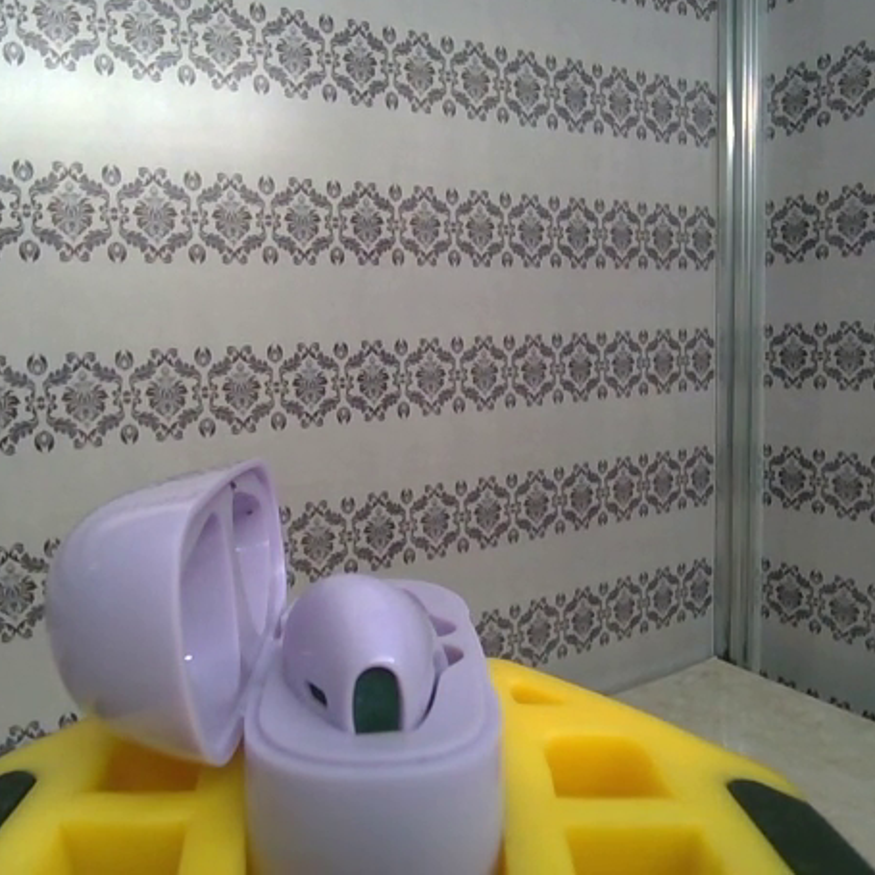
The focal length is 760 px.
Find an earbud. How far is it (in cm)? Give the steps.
Pixel: (362, 654)
Edges: (363, 577), (363, 731)
Apparent size = 731 − 577 = 154 px
Actual size ≈ 1.3 cm
Depth = focal length × actual size / apparent size = 760 × 1.3 / 154 = 6.4 cm
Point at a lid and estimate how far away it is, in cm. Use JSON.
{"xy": [166, 581], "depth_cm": 5.8}
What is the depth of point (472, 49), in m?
0.689
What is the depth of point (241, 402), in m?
0.610
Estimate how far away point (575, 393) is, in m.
0.773
